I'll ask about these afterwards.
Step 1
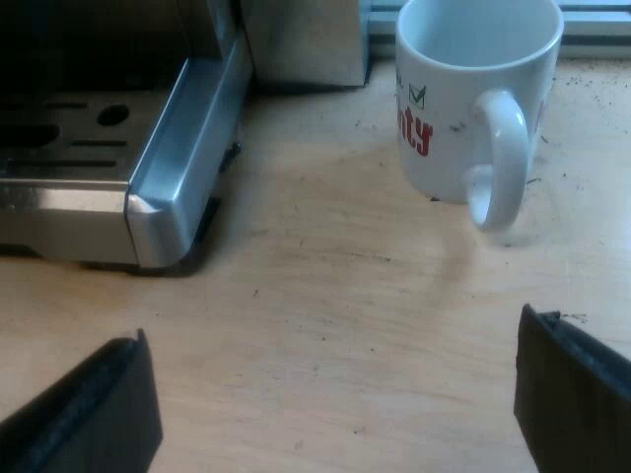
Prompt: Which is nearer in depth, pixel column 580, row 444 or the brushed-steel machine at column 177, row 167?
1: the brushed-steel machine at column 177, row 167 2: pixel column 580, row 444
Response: 2: pixel column 580, row 444

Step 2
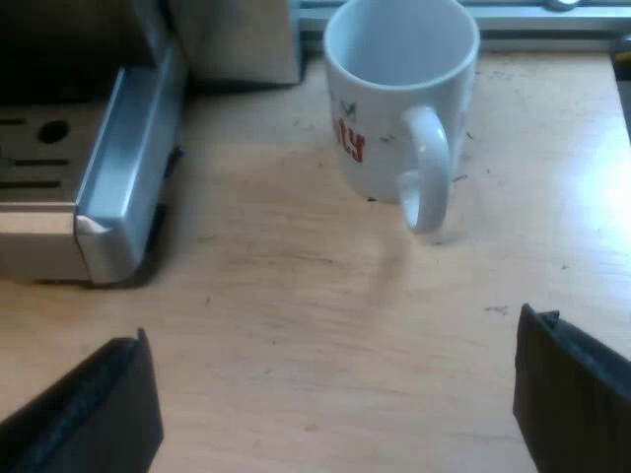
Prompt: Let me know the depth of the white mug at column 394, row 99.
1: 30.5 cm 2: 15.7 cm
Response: 1: 30.5 cm

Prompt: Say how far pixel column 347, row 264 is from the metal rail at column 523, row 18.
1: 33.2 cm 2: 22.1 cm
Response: 2: 22.1 cm

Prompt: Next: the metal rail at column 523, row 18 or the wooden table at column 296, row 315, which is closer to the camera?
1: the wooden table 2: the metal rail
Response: 1: the wooden table

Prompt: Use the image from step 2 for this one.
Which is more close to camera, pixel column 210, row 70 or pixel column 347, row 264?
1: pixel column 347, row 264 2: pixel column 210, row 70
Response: 1: pixel column 347, row 264

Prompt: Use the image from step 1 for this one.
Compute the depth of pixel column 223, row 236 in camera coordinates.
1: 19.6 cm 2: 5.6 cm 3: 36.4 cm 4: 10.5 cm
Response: 3: 36.4 cm

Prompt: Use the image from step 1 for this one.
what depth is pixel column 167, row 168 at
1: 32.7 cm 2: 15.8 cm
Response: 1: 32.7 cm

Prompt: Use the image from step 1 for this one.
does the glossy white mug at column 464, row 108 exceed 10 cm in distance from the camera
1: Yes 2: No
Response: 1: Yes

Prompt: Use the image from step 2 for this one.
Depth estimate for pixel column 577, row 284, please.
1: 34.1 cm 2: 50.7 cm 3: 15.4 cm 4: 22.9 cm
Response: 1: 34.1 cm

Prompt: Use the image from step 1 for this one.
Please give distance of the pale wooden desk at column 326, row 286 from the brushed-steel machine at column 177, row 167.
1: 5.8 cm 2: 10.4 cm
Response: 2: 10.4 cm

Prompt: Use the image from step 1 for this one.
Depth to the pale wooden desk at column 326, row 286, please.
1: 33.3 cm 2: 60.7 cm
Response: 1: 33.3 cm

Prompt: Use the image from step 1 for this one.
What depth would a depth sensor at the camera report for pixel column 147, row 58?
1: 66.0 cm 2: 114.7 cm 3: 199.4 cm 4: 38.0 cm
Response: 4: 38.0 cm

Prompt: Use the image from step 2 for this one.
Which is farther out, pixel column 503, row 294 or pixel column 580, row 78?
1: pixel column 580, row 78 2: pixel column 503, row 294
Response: 1: pixel column 580, row 78

